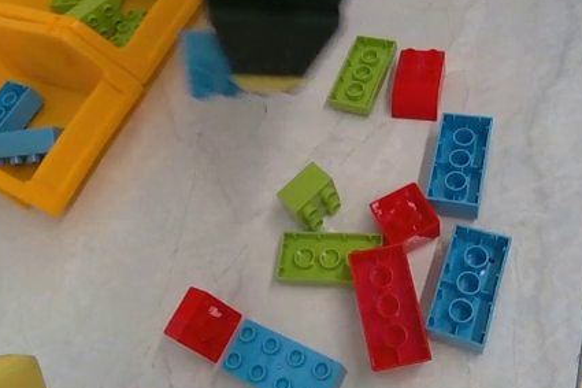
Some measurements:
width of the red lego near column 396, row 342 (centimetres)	3.1
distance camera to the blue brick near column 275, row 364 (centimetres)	29.6
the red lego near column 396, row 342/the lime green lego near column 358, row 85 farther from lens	lime green lego
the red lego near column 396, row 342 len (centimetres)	6.3
